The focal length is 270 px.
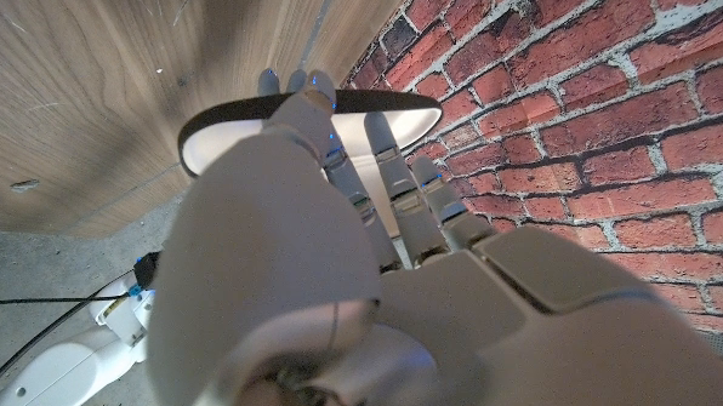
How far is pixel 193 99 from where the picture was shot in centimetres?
36.4

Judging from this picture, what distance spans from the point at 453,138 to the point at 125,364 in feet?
2.426

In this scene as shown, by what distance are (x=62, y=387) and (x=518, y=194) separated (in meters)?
0.805

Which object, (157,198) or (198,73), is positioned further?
(157,198)

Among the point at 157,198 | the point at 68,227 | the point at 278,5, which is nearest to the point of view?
the point at 278,5

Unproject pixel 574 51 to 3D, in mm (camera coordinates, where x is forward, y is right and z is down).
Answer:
(436, 333, -218)

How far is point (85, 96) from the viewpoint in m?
0.237

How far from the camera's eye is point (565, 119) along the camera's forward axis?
49.6 centimetres

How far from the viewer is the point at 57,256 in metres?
0.592

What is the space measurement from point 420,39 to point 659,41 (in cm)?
38.1

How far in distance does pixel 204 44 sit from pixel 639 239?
0.747 metres

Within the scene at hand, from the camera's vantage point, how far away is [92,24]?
7.45 inches

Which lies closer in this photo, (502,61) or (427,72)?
(502,61)

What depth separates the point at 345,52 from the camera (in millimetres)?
615

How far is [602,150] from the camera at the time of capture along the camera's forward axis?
478mm

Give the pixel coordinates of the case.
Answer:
[244, 124]

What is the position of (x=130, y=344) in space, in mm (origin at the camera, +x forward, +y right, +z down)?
(292, -258, 146)

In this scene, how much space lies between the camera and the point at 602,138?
1.542ft
